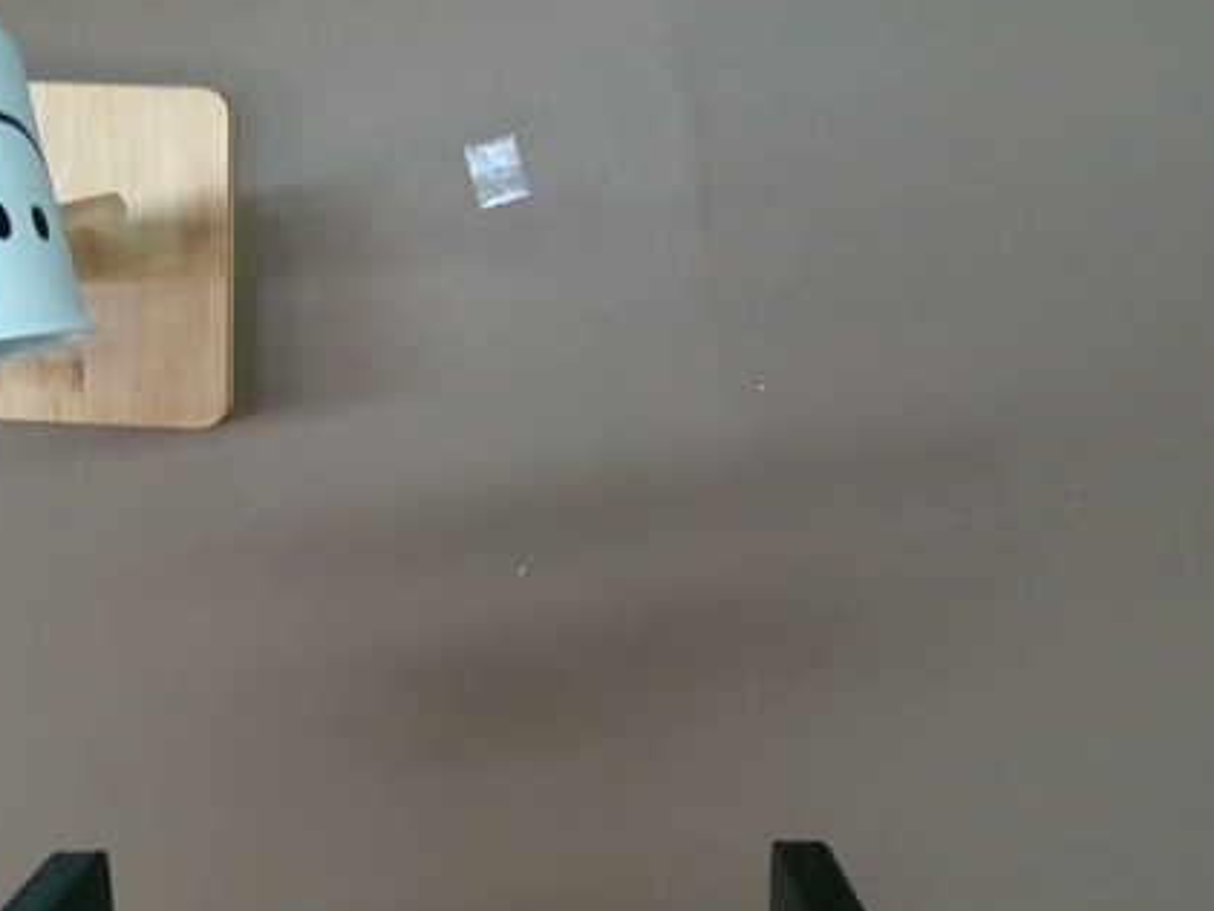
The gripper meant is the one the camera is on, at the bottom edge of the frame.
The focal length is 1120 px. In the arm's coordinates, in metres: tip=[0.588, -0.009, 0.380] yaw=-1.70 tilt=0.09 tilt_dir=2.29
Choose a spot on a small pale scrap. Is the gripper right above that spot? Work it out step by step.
Small pale scrap: pixel (494, 162)
Going straight down, the gripper lands at: (546, 454)
Gap right in the image ≈ -0.022 m
Gap up in the image ≈ 0.139 m
Image right, in the arm's axes = (cos(yaw), sin(yaw)) = (cos(-1.70), sin(-1.70)) = (-0.129, -0.992)
Image up, in the arm's axes = (-sin(yaw), cos(yaw)) = (0.992, -0.129)
Move = gap right × image right + gap up × image up = -0.022 × (-0.129, -0.992) + 0.139 × (0.992, -0.129) = (0.141, 0.004) m
Target = tip + move = (0.588, -0.009) + (0.141, 0.004) = (0.729, -0.005) m
Length of the move = √(0.141² + 0.004²) = 0.141 m
Lined up (within 0.02 m)? 0.141 ≥ 0.02, so no
